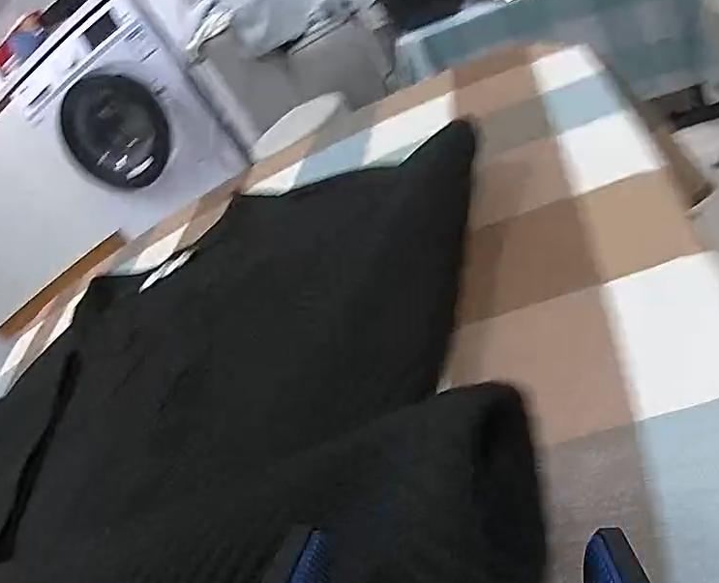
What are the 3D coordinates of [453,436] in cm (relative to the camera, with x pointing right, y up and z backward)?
(2.7, -4.2, -16.8)

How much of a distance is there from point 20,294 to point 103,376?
310.3 cm

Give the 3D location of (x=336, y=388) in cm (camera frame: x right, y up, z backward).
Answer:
(-1.0, -4.2, -25.6)

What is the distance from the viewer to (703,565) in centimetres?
13.2

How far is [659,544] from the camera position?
0.14m

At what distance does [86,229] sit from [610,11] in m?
2.48

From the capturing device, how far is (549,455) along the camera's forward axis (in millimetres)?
188

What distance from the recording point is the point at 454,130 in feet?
1.21

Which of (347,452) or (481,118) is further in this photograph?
(481,118)

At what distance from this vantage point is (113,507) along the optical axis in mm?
295

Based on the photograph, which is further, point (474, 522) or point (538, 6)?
point (538, 6)

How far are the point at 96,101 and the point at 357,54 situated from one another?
116.9 cm

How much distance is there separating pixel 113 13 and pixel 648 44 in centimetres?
194.2

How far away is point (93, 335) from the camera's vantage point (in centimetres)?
50.5

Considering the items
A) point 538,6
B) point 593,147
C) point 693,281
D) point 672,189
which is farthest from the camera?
point 538,6

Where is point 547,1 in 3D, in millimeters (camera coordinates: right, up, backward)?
(333, 580, -1015)

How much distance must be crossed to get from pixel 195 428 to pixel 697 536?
0.806 ft

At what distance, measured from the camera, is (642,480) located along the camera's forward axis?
0.533 ft

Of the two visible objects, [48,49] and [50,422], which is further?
[48,49]

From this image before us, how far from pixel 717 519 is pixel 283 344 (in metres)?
0.22

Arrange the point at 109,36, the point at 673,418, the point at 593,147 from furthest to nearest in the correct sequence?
1. the point at 109,36
2. the point at 593,147
3. the point at 673,418

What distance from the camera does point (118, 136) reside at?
93.50 inches

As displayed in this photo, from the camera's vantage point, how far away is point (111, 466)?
1.065 ft
